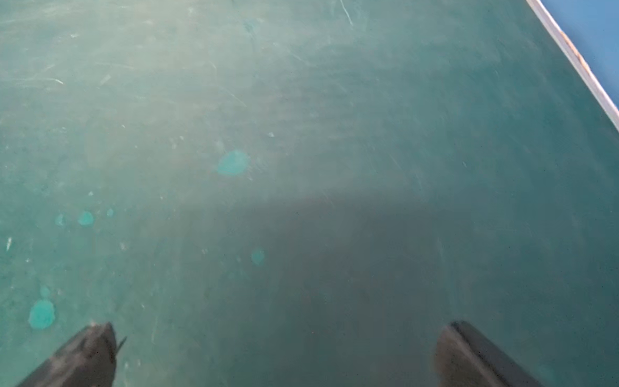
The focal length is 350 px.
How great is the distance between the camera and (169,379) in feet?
0.526

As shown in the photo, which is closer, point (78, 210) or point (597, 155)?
point (78, 210)

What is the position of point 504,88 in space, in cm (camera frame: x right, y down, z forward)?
(12.8, -6.7, 25.0)

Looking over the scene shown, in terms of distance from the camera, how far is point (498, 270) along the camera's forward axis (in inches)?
7.71

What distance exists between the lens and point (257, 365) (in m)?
0.167

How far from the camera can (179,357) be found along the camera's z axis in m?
0.164

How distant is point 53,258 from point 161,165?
7.1 cm

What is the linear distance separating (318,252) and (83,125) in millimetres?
163

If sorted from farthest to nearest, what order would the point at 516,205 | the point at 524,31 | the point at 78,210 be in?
the point at 524,31
the point at 516,205
the point at 78,210

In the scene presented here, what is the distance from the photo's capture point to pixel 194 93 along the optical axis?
8.79 inches

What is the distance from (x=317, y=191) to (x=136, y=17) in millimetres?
193

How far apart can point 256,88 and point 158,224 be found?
0.342 feet

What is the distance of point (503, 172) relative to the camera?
0.221 metres

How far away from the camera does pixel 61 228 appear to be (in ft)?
0.588

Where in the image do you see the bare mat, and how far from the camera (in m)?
[256, 69], 0.236 m

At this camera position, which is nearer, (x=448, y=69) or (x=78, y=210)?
(x=78, y=210)

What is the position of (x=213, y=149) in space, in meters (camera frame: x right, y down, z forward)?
(-0.059, -0.025, 0.208)

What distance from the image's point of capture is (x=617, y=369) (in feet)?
0.601
